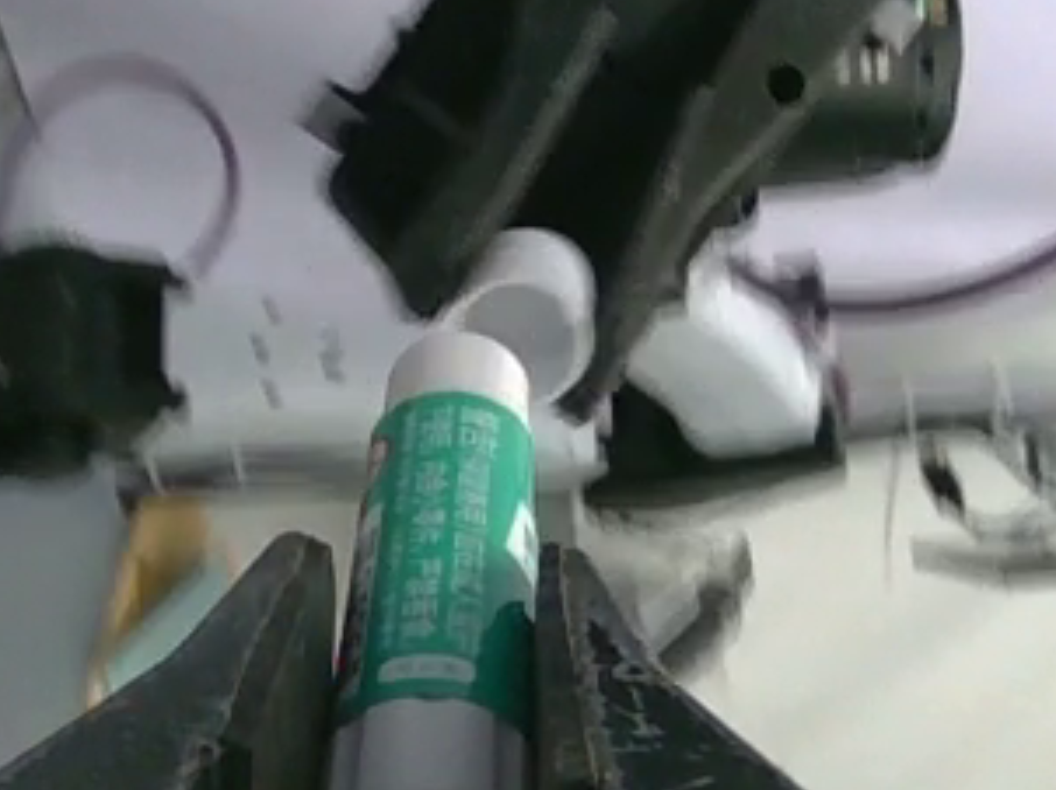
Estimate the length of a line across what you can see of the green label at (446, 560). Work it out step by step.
True size ≈ 1.6 cm
Opposite edges: (355, 556), (534, 564)
Size in pixels = sqrt((534 - 355)^2 + (564 - 556)^2) = 179 px
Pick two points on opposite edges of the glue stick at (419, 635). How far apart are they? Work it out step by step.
True size ≈ 1.4 cm
Opposite edges: (340, 635), (528, 637)
Size in pixels = sqrt((528 - 340)^2 + (637 - 635)^2) = 188 px
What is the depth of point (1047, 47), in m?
0.866
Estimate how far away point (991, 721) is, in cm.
138.7
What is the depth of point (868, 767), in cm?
141.9
